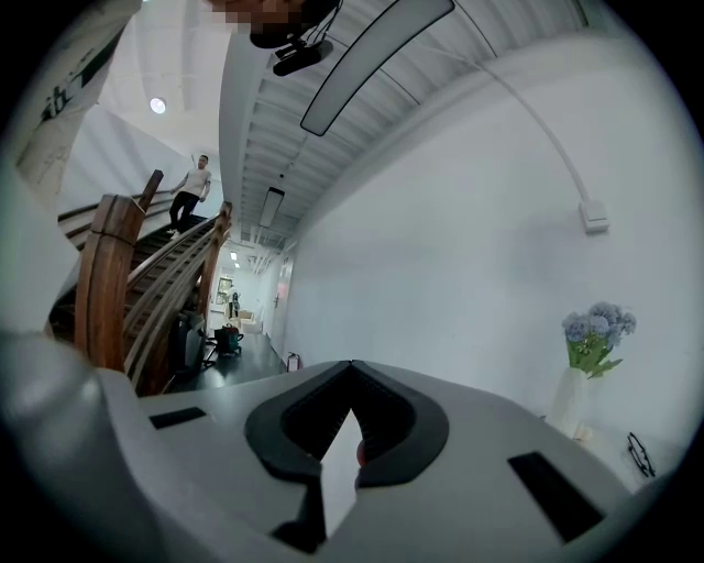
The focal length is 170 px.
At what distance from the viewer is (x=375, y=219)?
42.52 inches

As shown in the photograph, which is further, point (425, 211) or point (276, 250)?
point (276, 250)

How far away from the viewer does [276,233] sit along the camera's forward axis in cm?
309.9

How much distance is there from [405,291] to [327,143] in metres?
1.629

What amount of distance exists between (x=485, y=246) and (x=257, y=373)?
2.369m

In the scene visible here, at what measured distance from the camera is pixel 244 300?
370.3 cm

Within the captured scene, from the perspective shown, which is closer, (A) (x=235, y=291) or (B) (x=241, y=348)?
(B) (x=241, y=348)

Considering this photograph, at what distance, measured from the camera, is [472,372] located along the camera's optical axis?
0.459 metres

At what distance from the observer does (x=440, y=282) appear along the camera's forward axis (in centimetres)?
64.1

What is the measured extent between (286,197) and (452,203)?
2.393 metres

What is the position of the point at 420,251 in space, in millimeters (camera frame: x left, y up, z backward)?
(-326, 135, -747)

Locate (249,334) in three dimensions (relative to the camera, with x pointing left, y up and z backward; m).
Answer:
(2.300, -1.236, -3.274)

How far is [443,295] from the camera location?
24.37 inches

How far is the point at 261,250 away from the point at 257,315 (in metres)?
1.629

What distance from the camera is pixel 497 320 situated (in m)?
0.436

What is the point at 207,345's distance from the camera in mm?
1902

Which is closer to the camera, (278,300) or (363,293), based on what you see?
(363,293)

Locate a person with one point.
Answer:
[194, 187]
